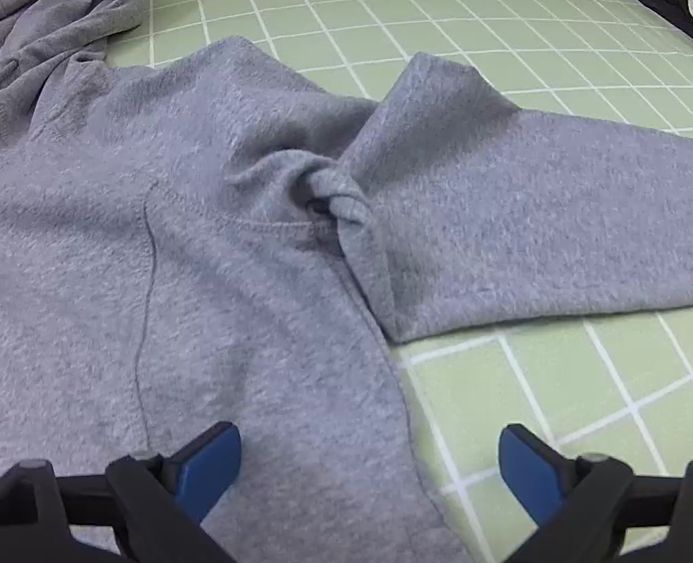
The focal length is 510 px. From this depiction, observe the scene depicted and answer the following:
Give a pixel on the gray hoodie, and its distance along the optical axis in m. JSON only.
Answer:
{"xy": [170, 254], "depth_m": 0.196}

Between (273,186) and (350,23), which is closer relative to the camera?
(273,186)

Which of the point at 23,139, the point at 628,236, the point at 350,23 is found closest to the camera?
the point at 628,236

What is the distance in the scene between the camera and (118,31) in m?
0.311

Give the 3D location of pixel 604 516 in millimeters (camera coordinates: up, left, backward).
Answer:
(-36, -39, -66)

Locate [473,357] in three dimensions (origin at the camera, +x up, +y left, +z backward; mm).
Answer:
(-28, -47, -184)

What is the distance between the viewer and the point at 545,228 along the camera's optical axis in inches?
8.48

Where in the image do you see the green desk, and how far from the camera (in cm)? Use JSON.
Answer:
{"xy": [674, 399], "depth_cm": 17.4}

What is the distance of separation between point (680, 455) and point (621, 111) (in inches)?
8.73

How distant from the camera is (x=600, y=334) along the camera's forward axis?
0.626ft

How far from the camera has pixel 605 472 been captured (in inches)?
3.15

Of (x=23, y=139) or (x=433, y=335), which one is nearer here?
(x=433, y=335)

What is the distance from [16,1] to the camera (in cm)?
31.9

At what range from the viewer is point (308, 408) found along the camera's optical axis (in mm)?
165

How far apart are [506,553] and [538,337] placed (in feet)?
0.276

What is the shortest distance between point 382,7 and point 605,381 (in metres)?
0.301

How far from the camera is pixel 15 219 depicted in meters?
0.206

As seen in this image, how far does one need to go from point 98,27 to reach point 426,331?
0.294m

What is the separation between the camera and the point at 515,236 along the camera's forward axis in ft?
0.698
